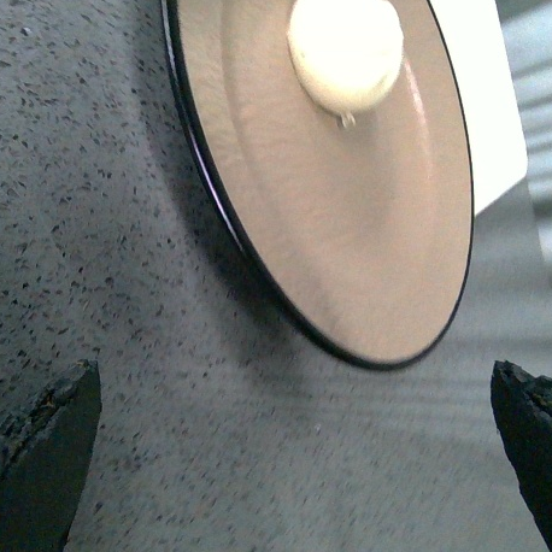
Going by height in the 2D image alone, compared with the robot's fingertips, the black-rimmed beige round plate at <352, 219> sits higher.
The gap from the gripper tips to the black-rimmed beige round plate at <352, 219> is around 15 cm.
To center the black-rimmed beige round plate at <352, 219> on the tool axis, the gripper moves 4 cm to the right and 3 cm down.
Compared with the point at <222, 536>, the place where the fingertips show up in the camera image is higher.
